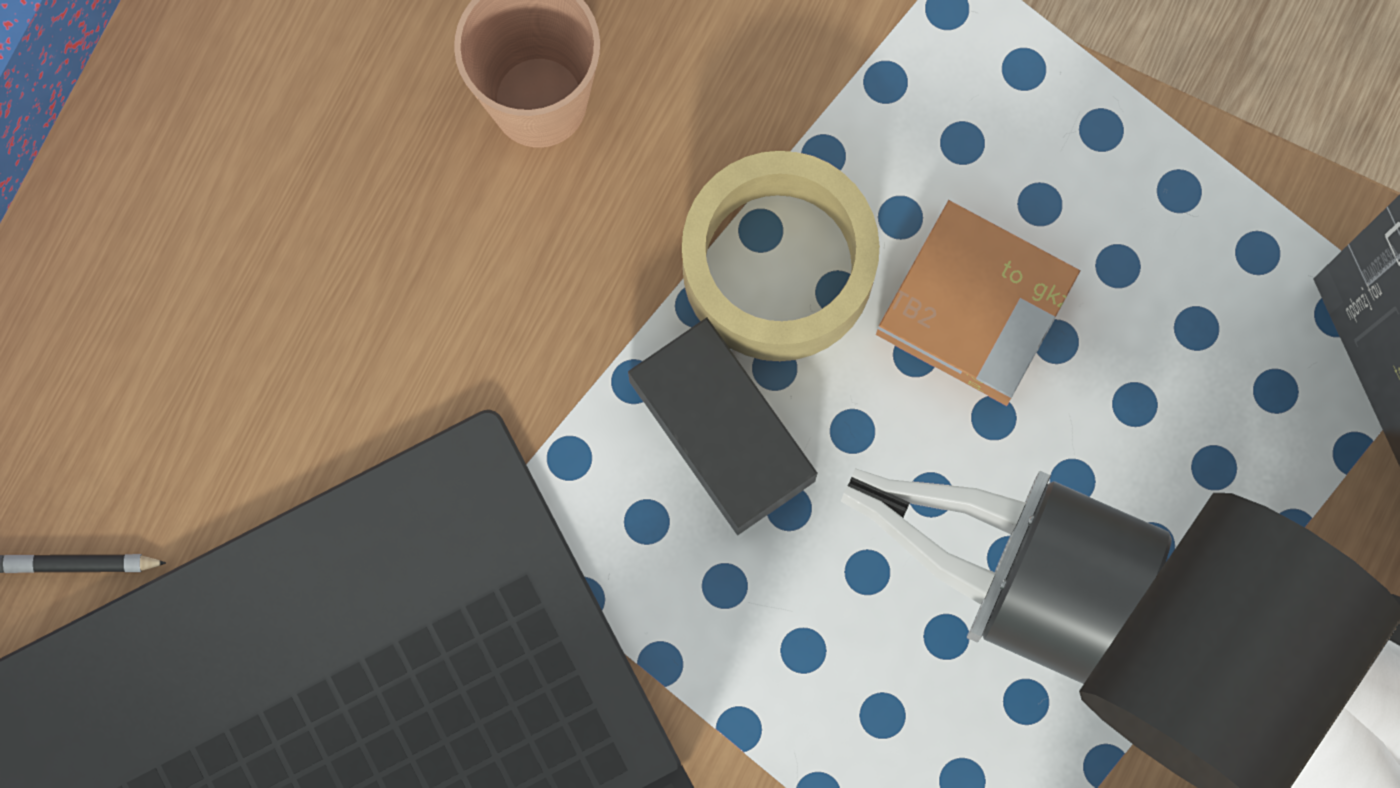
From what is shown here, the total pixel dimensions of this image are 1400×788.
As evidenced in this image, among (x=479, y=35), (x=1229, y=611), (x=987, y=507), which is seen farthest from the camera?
(x=479, y=35)

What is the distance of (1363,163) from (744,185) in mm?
851

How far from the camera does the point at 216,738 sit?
1.439 metres

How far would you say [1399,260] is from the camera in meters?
1.340

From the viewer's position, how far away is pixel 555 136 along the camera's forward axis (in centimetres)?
147.6

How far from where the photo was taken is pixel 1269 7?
2178 millimetres

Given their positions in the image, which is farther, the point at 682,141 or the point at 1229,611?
the point at 682,141

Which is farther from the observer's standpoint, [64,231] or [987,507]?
[64,231]

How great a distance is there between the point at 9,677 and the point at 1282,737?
2.230 feet

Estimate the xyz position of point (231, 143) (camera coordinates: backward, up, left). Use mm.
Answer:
(-1503, 131, 245)

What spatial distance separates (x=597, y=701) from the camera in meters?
1.443

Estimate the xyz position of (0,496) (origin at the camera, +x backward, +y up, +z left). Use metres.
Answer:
(-1.472, -0.053, 0.359)

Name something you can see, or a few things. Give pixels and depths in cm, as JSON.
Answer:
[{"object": "cup", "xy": [530, 64], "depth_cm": 150.5}]

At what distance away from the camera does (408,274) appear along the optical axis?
4.892 ft

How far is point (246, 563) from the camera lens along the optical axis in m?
1.454

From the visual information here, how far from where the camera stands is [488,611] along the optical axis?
1449 mm

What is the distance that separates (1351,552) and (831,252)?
308mm

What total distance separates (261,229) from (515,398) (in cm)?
16.0
